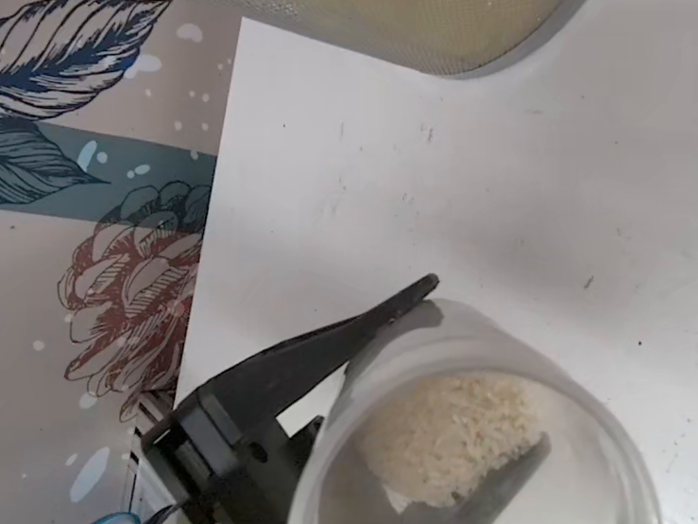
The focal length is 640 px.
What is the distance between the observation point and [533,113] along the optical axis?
39.2 centimetres

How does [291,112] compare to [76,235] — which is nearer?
[291,112]

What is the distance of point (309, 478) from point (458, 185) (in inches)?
13.49

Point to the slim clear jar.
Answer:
(468, 521)

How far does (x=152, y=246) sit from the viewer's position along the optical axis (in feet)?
2.426

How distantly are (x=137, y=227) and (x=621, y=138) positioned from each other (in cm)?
53.8

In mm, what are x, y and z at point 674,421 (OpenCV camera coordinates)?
(171, 78, 313)

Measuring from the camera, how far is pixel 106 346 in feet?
2.421

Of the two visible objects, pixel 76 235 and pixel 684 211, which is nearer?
pixel 684 211

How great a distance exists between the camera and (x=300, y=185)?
569 millimetres

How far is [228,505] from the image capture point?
0.201 meters

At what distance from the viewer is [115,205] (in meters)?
0.705

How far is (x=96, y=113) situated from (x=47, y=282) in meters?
0.167

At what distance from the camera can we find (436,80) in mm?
453

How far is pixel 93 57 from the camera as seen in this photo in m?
0.656

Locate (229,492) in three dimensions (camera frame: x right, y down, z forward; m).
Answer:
(-0.036, 0.067, 0.201)

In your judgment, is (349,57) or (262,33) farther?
(262,33)

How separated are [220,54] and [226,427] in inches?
23.62
